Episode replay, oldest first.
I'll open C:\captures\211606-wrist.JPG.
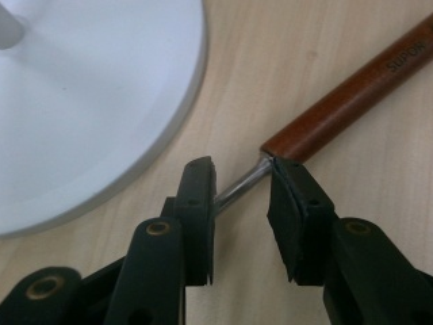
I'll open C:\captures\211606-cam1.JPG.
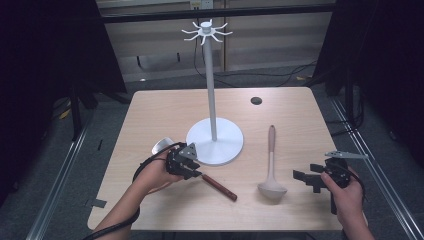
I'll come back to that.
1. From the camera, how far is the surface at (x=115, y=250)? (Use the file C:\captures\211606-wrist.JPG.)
0.133 m.
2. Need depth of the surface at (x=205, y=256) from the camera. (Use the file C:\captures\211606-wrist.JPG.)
0.076 m.
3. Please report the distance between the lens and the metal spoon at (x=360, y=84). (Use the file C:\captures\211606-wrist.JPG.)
0.130 m.
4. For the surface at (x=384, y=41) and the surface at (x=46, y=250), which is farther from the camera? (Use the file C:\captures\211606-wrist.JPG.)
The surface at (x=384, y=41).
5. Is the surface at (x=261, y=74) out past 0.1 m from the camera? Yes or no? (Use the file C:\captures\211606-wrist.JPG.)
Yes.
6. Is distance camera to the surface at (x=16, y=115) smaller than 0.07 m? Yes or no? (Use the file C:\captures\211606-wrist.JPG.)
No.
